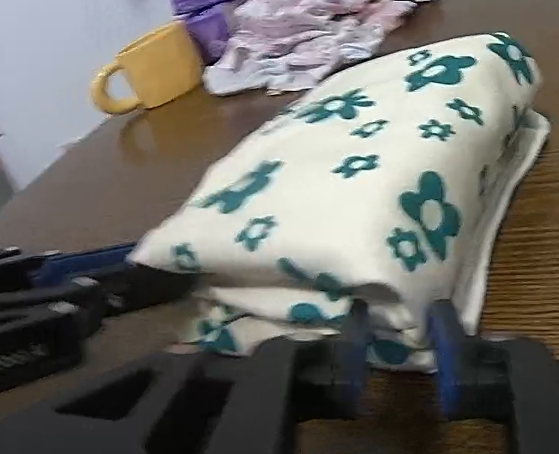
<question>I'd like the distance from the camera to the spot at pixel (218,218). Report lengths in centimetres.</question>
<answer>20.4 centimetres</answer>
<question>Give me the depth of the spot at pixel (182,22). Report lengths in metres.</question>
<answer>0.650 metres</answer>
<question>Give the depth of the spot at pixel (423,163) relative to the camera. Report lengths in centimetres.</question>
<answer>17.9 centimetres</answer>
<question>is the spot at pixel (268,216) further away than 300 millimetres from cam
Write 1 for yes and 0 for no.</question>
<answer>0</answer>
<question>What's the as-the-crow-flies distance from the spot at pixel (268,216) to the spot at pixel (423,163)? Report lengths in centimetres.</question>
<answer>5.4 centimetres</answer>
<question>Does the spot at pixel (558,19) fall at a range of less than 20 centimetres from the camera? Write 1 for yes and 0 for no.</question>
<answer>0</answer>
